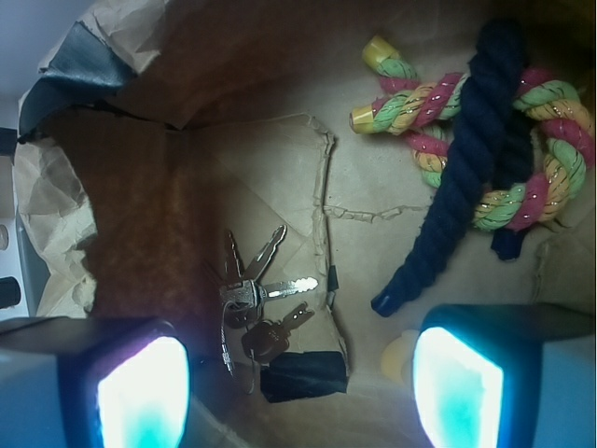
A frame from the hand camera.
What's the z-distance of the silver keys at x=252, y=294 from the camera?
0.185 m.

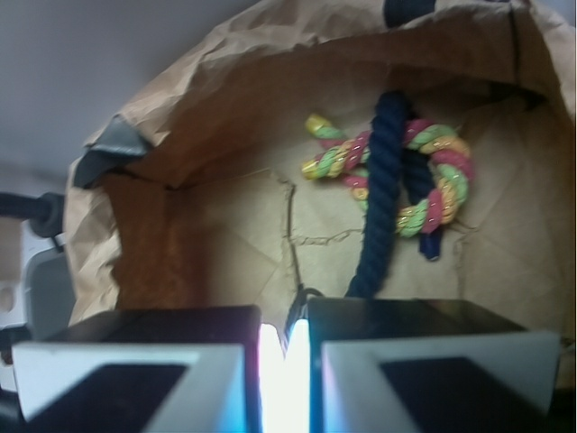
What's the z-distance of the point at x=259, y=298 from the camera?
0.212 m.

